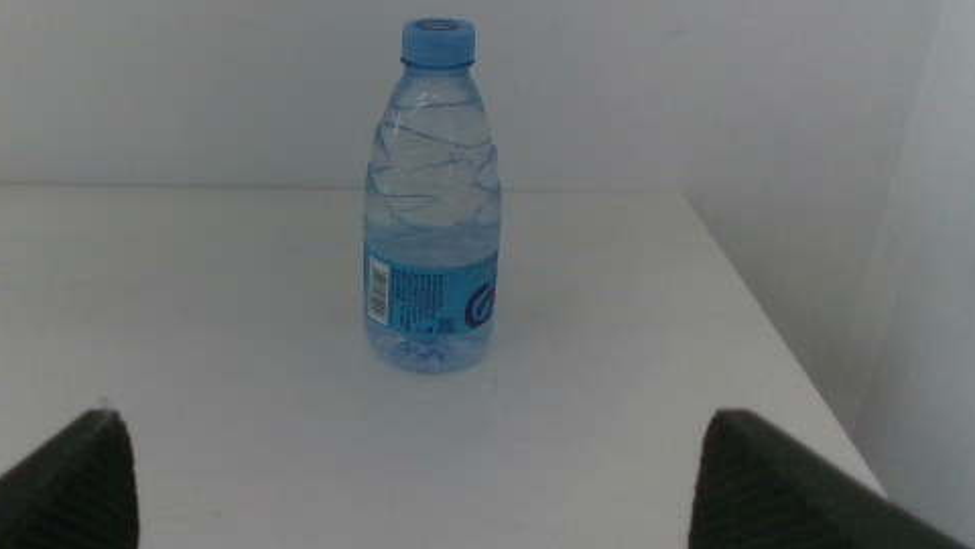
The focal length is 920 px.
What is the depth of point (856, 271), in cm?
67.7
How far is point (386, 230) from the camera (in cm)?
42.1
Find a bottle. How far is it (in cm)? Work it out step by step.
Position in the image: (433, 192)
Edge pixels: (432, 19), (432, 371)
Apparent size = 371 - 19 = 352 px
Physical size: about 16.5 cm
Distance from the camera = focal length * physical size / apparent size = 920 * 16.5 / 352 = 43.1 cm
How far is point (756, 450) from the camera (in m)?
0.103
